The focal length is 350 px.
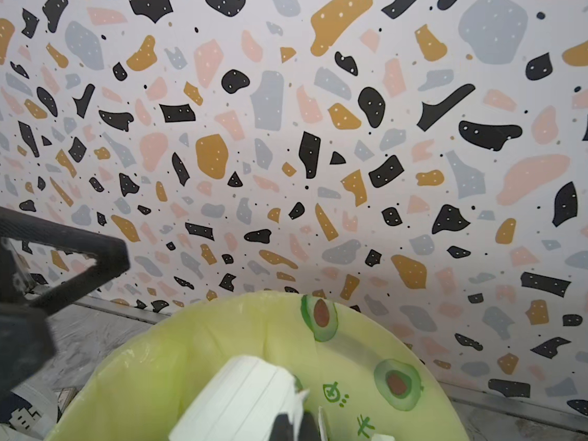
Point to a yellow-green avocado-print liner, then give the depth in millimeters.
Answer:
[423, 410], 239 millimeters

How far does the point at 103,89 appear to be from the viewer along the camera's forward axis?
0.511 metres

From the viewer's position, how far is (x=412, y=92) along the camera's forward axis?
0.383 metres

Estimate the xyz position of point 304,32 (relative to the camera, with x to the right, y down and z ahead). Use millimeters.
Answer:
(12, -192, 390)

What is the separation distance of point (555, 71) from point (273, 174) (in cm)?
32.5

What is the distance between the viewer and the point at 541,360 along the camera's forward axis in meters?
0.489

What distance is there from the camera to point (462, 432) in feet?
0.685

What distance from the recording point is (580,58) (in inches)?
12.59

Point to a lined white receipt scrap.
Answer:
(235,426)

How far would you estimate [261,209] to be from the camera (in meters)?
0.528

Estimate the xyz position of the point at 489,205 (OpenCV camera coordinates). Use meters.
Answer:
(0.230, -0.016, 0.411)

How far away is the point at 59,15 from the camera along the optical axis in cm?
47.4

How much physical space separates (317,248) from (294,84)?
0.731ft

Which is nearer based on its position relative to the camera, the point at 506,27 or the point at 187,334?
the point at 187,334

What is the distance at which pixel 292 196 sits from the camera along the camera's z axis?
0.499 metres

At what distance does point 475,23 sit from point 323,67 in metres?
0.153

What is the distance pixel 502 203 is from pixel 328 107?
22.8cm

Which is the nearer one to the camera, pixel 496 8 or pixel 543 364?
pixel 496 8

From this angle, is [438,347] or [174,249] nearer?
[438,347]
